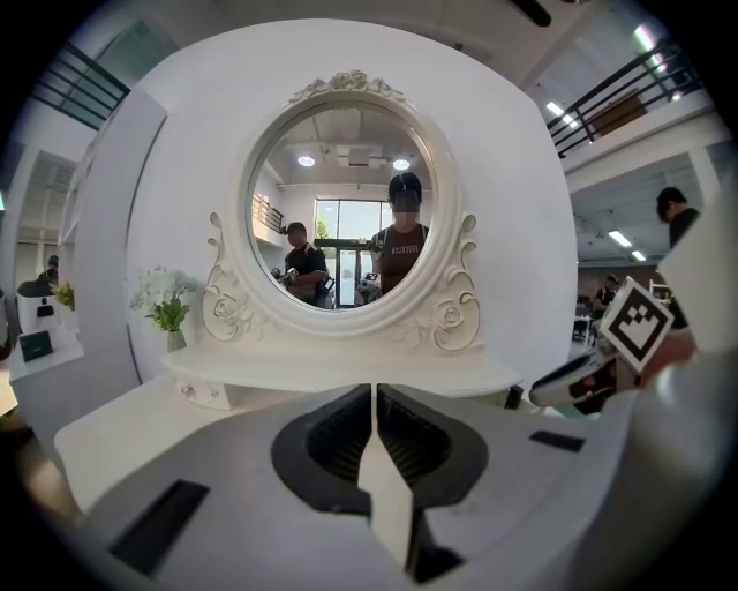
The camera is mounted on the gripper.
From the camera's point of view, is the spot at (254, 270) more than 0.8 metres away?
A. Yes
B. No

B.

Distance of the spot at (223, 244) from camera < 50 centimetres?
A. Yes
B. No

A.

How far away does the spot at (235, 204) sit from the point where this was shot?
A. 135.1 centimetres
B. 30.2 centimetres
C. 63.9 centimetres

B.

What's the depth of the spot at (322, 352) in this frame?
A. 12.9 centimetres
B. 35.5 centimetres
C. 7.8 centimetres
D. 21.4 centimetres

B.

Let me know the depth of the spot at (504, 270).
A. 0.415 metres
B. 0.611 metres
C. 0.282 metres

A.

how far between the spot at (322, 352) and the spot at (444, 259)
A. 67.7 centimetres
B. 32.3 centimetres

B.

